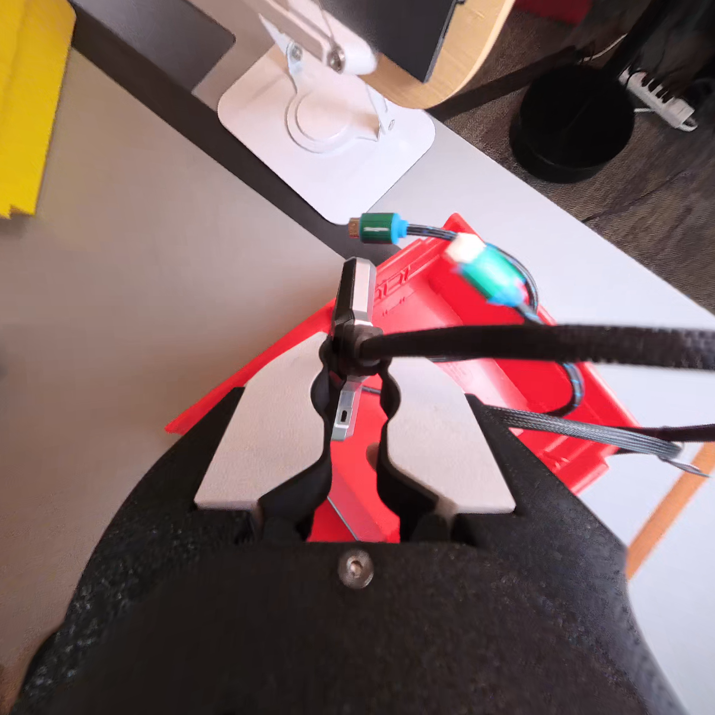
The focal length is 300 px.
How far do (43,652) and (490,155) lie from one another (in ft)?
4.987

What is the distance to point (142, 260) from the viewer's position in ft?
1.144

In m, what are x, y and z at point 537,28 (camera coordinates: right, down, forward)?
(0.671, -1.227, 1.117)

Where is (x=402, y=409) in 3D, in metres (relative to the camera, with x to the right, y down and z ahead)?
(0.013, 0.015, 0.087)

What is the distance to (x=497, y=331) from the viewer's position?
6.2 cm

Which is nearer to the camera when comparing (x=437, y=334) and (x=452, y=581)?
(x=452, y=581)

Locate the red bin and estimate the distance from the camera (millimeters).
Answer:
[421,305], 328 millimeters

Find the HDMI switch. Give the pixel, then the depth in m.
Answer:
[364,294], 0.150 m

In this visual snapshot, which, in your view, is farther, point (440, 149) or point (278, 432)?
point (440, 149)

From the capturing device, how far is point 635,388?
31.1cm

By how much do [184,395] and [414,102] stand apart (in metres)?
0.338

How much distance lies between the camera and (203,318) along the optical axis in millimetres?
340

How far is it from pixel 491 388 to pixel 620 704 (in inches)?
11.75

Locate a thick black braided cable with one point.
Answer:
(542, 342)

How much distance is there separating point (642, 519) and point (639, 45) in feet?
3.823

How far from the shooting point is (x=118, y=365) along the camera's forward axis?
33.9cm

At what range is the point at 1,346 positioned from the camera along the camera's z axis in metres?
0.346

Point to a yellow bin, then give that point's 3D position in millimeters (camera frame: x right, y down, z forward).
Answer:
(23, 116), at (-370, -267, 332)

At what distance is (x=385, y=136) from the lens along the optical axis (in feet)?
1.122

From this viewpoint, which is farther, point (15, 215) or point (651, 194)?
point (651, 194)

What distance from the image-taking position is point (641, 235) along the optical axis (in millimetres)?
1031
